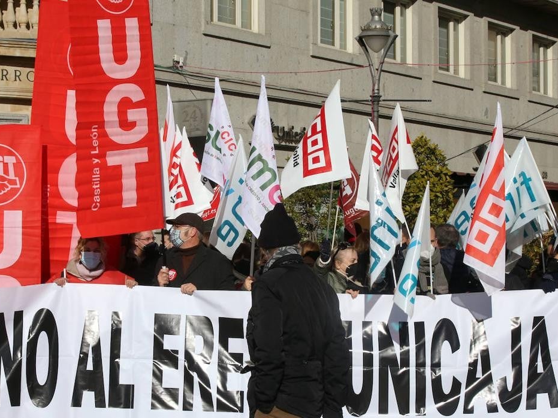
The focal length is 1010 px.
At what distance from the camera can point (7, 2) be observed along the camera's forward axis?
47.3 ft

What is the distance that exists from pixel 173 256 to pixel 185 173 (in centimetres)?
311

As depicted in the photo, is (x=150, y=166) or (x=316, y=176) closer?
(x=150, y=166)

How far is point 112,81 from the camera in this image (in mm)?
7242

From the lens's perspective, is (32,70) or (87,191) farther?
(32,70)

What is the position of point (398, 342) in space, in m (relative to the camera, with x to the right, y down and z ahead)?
(0.94, 1.05, 7.95)

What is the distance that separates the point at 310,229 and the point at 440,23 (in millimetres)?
9389

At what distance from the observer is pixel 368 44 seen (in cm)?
1350

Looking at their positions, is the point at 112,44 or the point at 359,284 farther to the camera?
the point at 359,284

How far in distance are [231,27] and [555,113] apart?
506 inches

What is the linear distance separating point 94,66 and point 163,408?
2.58 metres

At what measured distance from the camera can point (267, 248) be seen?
19.4 ft

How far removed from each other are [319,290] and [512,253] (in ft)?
14.8

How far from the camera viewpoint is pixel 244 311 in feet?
25.3

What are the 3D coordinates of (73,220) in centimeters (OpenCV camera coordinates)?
(-169, 9, 829)

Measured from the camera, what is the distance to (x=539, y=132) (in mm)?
26471

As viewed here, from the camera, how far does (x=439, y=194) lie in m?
17.4

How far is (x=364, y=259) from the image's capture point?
10.3m

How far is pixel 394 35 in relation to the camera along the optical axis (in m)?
13.8

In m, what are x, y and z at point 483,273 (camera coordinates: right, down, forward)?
(1.60, 0.51, 7.86)

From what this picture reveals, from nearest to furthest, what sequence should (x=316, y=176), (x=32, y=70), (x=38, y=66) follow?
(x=38, y=66) → (x=316, y=176) → (x=32, y=70)

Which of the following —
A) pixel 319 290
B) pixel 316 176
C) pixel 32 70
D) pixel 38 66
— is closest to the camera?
pixel 319 290

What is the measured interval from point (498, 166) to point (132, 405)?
11.2ft
